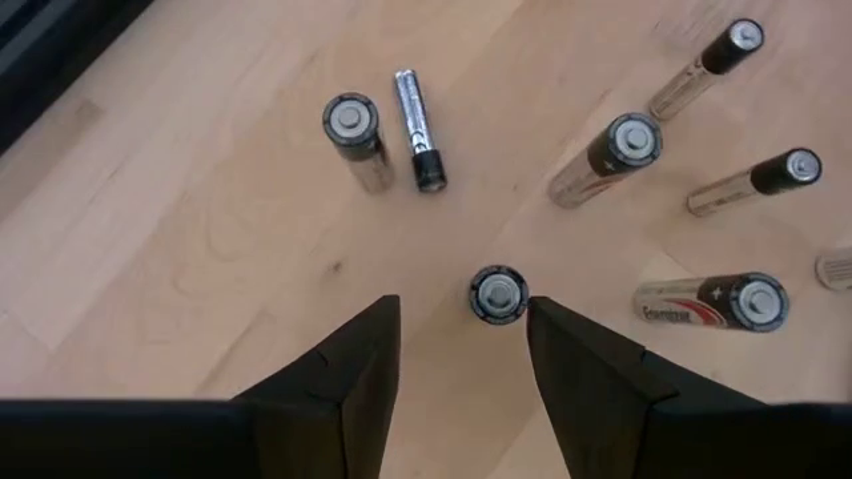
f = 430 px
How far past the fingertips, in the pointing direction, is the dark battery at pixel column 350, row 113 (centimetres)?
Estimated 1.3 cm.

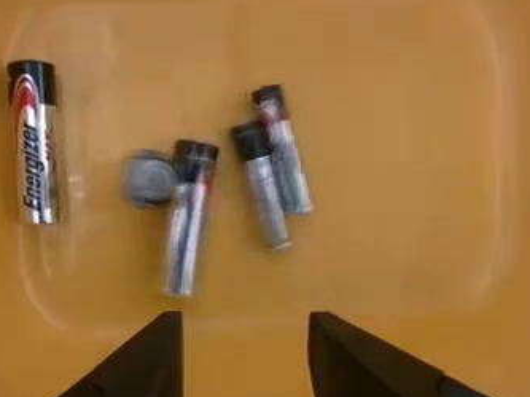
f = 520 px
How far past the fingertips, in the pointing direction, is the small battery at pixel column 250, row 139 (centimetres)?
Estimated 7.8 cm.

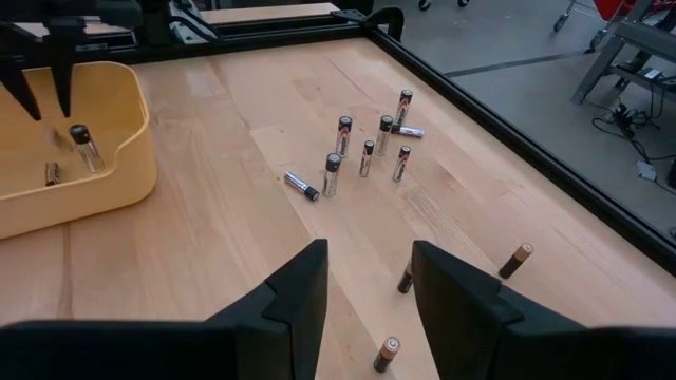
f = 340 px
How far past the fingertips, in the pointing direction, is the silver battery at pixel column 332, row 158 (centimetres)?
Estimated 21.6 cm.

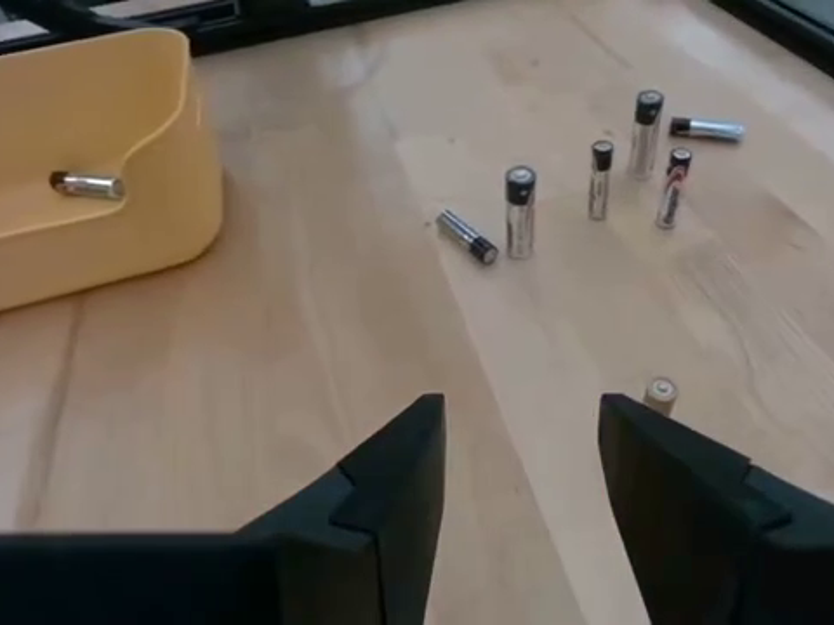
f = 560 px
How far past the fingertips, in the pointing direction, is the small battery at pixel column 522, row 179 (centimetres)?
Estimated 16.6 cm.

